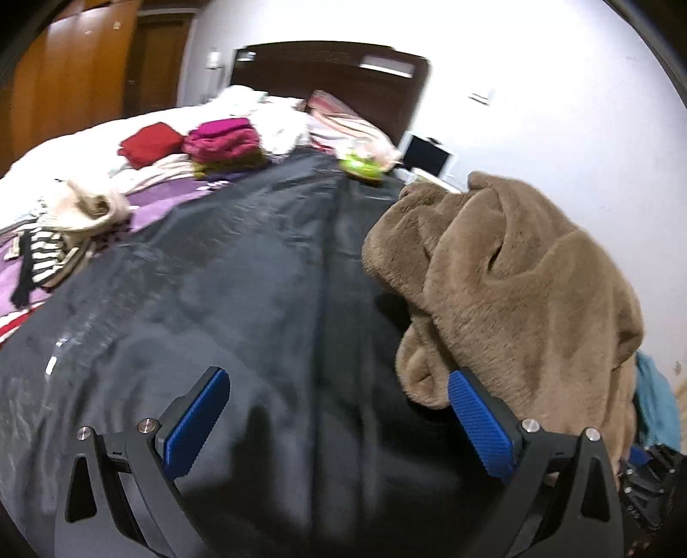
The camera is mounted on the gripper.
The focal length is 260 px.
What's the z-distance of pixel (117, 279) from the camera?
Answer:
15 cm.
Not the pixel distance, the real one: how far is the dark grey sheet located at (241, 301) from pixel (132, 296)?
Answer:
8 cm.
I need the actual distance from pixel (362, 156) to pixel (235, 94), not the on-screen one.
Answer:
133 cm.
quick check: the dark wooden headboard or pixel (373, 200) closer to cam?
Answer:
Pixel (373, 200).
